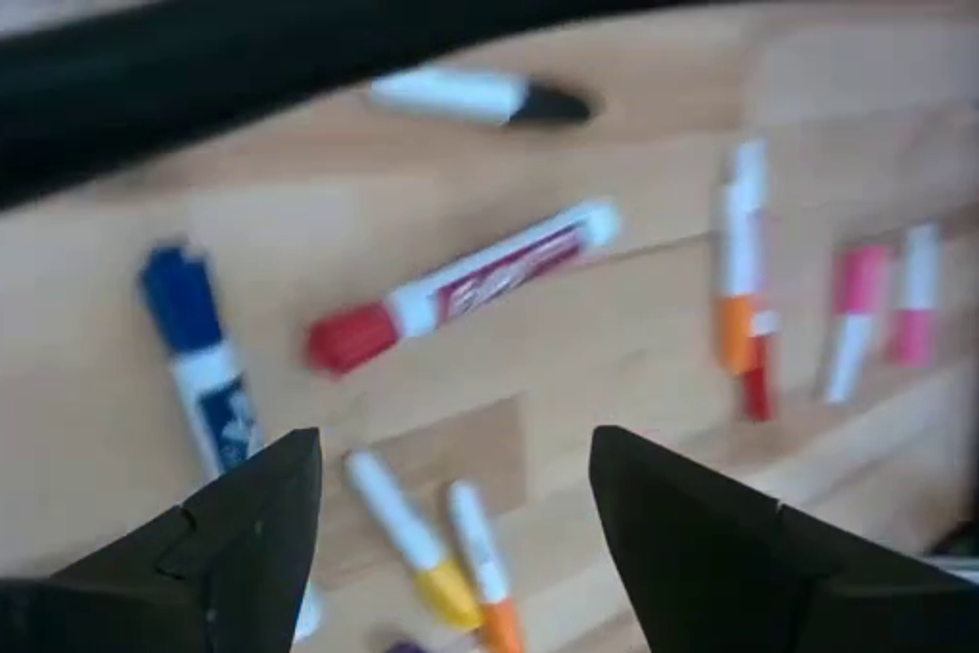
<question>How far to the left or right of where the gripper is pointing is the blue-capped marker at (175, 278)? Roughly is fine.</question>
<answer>3 in to the left</answer>
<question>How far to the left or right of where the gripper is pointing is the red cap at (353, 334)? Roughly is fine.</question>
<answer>1 in to the left</answer>
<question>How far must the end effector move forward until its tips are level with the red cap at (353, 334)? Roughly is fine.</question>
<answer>about 3 in</answer>
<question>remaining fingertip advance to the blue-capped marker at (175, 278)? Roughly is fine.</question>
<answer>about 2 in</answer>
